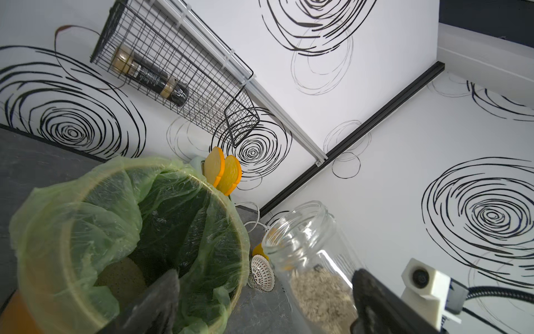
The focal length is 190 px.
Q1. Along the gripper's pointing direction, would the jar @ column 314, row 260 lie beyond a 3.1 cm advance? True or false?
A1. true

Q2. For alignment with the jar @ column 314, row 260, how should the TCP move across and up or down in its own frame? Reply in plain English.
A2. The in-plane displacement from the gripper axis to the jar @ column 314, row 260 amounts to 4.4 cm right and 5.5 cm down.

